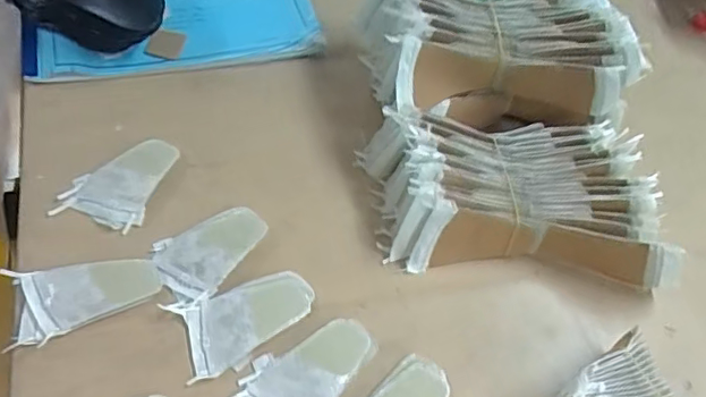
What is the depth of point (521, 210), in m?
0.508
